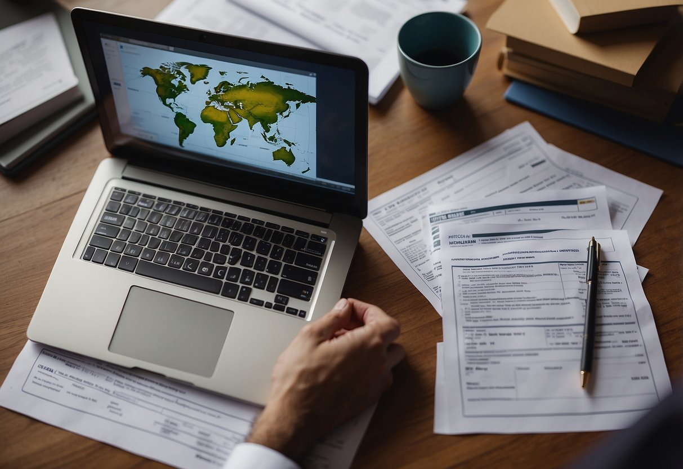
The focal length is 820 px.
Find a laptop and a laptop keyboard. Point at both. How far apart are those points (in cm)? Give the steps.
Laptop: at (208, 202), depth ≈ 90.9 cm
Laptop keyboard: at (208, 251), depth ≈ 87.3 cm
Difference in the image plane ≈ 5.4 cm
Depth difference = 90.9 - 87.3 = 3.6 cm
Total distance = sqrt(difference in the image plane^2 + depth difference^2) = sqrt(5.4^2 + 3.6^2) = 6.5 cm
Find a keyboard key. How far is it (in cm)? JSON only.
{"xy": [179, 277], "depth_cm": 86.4}
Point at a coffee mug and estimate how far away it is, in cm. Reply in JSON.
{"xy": [438, 57], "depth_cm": 98.3}
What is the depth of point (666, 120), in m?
0.966
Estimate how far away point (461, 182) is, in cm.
95.7
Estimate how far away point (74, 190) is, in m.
0.976
